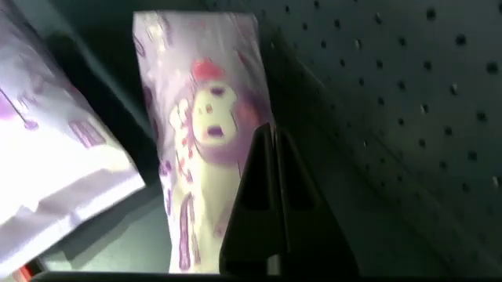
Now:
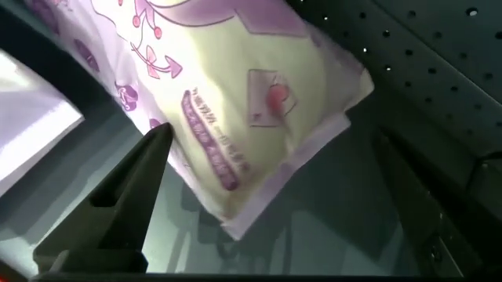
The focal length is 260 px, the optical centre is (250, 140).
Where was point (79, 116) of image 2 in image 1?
[143, 184]
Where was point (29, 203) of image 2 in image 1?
[82, 235]
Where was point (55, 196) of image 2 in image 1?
[102, 234]
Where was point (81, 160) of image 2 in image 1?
[128, 210]
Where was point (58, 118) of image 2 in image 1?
[130, 184]
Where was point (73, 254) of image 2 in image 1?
on the gripper
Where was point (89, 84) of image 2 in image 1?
[149, 152]
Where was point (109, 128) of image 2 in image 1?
[155, 189]
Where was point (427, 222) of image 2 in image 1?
on the gripper
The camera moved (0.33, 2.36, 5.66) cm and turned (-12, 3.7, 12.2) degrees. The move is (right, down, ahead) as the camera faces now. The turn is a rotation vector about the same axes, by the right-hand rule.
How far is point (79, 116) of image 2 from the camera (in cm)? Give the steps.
Same point in image 1: (143, 184)
Lens distortion: small
Without the rotation = (143, 184) rotated by (12, -3.7, -12.2) degrees = (132, 153)
Parallax in x = 132 − 79 = 53 px
Pixels from centre = 132 − 250 = -118 px
Depth = (focal length × move right − pixels from centre × move ahead) ÷ parallax = (260 × 0.33 − (-118) × 5.66) ÷ 53 = (85.8 − (-667.88)) ÷ 53 = 753.68 ÷ 53 = 14.2 cm
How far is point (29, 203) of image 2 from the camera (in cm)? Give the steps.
Same point in image 1: (82, 235)
Lens distortion: small
Without the rotation = (82, 235) rotated by (12, -3.7, -12.2) degrees = (88, 213)
Parallax in x = 88 − 29 = 59 px
Pixels from centre = 88 − 250 = -162 px
Depth = (focal length × move right − pixels from centre × move ahead) ÷ parallax = (260 × 0.33 − (-162) × 5.66) ÷ 59 = (85.8 − (-916.92)) ÷ 59 = 1002.72 ÷ 59 = 17.0 cm
